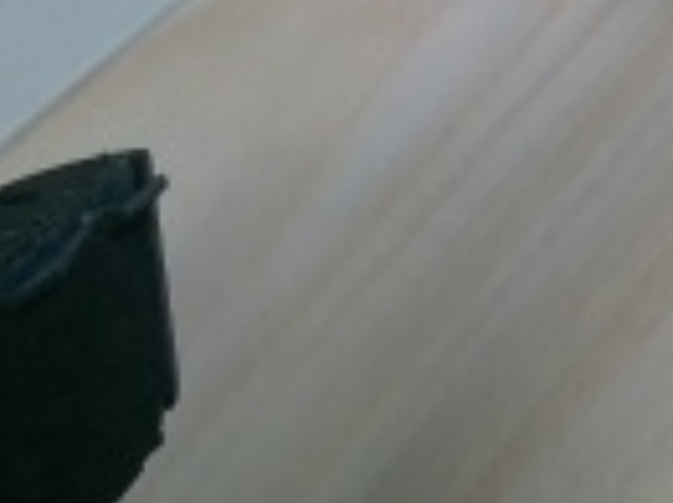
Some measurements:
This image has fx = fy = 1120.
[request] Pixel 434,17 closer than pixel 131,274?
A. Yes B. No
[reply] B
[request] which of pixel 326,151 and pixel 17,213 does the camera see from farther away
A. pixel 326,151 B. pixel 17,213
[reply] A
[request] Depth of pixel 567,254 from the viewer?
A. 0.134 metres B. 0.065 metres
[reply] A
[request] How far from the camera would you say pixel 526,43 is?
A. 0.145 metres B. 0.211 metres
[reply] A
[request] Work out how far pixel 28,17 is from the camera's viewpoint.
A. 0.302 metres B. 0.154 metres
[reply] B
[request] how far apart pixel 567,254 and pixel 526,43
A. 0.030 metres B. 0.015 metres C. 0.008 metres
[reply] A
